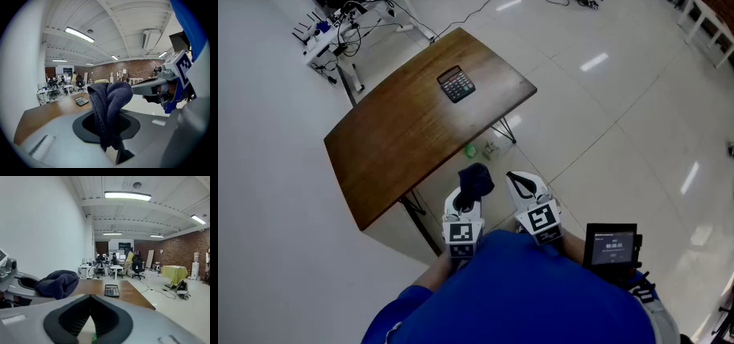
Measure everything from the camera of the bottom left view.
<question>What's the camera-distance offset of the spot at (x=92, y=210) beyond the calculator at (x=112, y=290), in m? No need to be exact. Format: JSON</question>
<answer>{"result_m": 2.0}</answer>
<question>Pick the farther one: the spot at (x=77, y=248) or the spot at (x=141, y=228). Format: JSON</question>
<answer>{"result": "spot at (x=141, y=228)"}</answer>
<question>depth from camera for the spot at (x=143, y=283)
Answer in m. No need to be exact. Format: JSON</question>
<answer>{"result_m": 2.8}</answer>
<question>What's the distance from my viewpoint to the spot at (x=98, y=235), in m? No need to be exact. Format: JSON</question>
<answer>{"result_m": 4.6}</answer>
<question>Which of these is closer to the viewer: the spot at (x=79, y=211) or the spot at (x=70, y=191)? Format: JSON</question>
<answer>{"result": "spot at (x=70, y=191)"}</answer>
